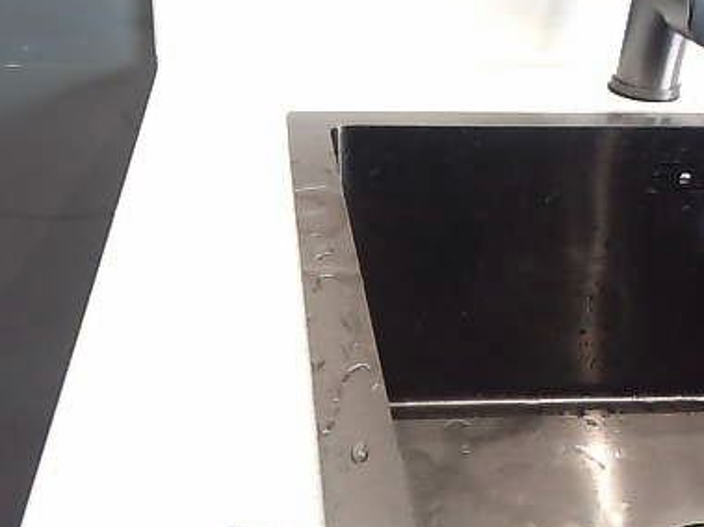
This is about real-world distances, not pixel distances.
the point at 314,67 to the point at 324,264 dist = 29 centimetres
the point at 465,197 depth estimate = 52 centimetres
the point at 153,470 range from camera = 24 centimetres
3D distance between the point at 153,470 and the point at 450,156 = 31 centimetres
